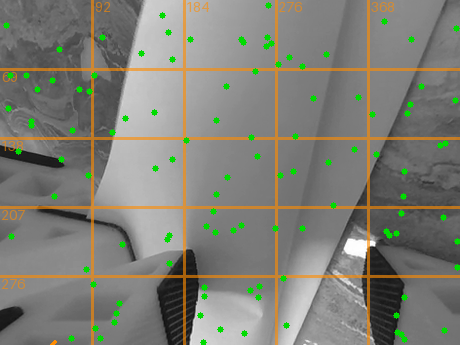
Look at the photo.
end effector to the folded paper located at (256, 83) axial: 0.7 in
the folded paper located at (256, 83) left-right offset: 0.2 in left
